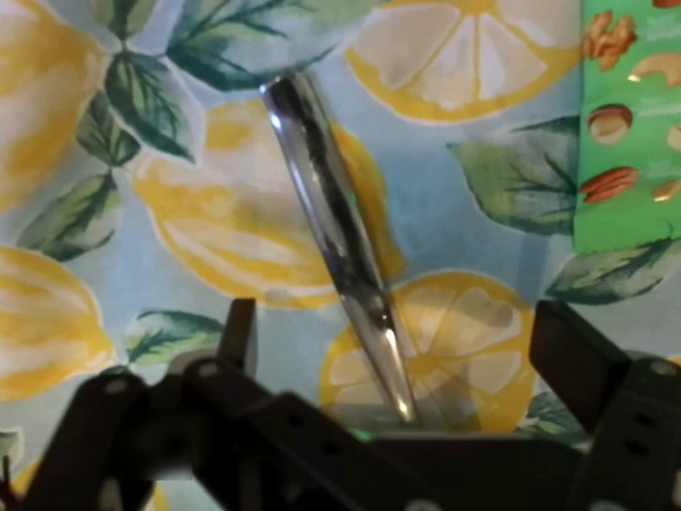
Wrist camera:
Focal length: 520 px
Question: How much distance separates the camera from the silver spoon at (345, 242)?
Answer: 16.4 centimetres

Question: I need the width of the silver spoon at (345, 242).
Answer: 1.6 centimetres

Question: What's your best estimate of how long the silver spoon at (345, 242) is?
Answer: 12.6 centimetres

